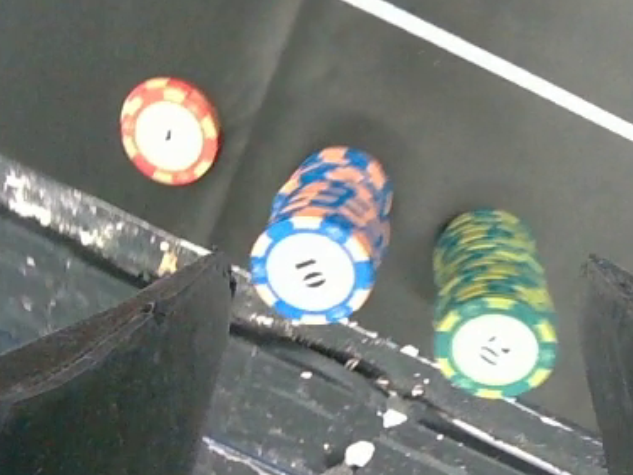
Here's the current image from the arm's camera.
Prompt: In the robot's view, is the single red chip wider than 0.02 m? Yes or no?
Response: yes

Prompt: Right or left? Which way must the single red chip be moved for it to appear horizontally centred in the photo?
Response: right

